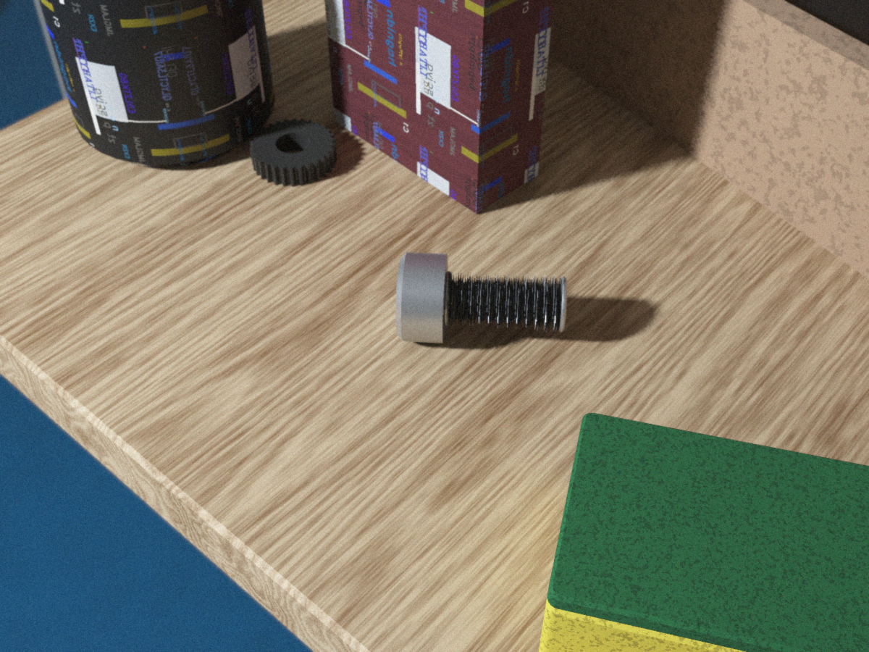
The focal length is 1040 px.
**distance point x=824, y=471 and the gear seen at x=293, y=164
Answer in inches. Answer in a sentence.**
The real-world distance between point x=824, y=471 and the gear seen at x=293, y=164 is approximately 9.5 inches.

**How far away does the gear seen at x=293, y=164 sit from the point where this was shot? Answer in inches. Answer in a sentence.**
The picture puts the gear seen at x=293, y=164 at a depth of 16.6 inches.

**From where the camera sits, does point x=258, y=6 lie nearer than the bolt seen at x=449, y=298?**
No

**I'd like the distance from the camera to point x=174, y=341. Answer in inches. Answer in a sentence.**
The depth of point x=174, y=341 is 14.4 inches.

